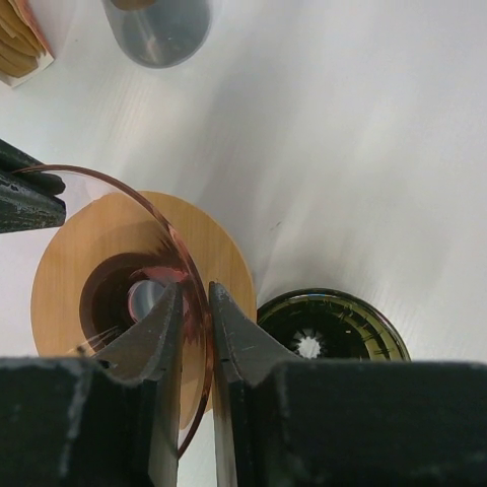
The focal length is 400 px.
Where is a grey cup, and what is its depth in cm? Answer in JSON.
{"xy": [159, 28], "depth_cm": 30.7}
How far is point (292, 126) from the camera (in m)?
0.326
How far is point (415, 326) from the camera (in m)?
0.299
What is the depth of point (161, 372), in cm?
7.2
